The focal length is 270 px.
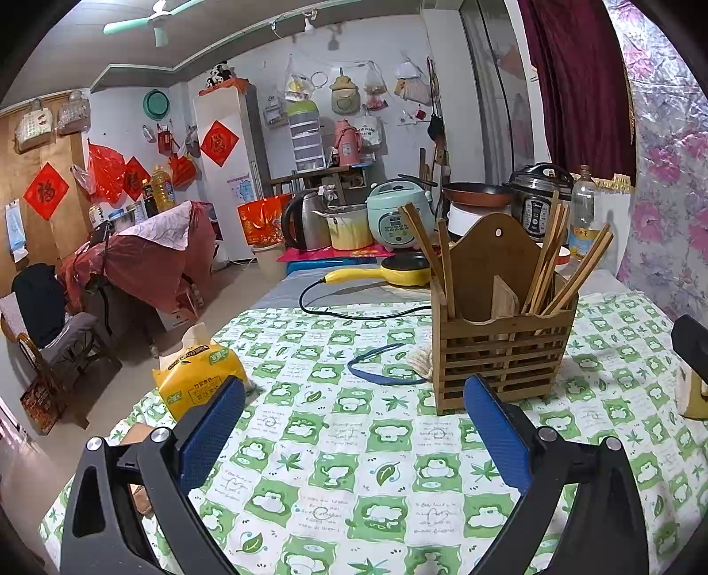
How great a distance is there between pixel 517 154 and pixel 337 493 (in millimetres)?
2509

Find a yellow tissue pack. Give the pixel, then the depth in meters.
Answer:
(199,375), 0.279 meters

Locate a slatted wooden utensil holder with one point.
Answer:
(502, 354)

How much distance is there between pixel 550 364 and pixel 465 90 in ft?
7.370

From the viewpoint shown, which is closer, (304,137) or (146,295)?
(146,295)

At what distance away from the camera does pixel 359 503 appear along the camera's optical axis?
18.5cm

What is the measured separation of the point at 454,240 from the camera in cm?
83.9

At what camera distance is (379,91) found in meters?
1.786

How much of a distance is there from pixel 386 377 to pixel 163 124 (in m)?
3.181

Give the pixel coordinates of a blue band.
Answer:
(375,378)

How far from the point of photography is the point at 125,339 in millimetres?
1555

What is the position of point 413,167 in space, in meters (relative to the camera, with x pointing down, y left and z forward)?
(-1.155, -0.505, 2.115)

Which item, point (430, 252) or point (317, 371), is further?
point (317, 371)

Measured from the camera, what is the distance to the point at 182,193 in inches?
91.73

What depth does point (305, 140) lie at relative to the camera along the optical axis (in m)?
1.793

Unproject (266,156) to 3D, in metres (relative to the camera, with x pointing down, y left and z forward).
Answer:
(-1.366, 0.836, 2.203)

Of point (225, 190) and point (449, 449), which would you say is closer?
point (449, 449)

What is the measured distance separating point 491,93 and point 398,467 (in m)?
2.495

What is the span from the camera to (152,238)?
1165 millimetres

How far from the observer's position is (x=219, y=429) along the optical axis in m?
0.083
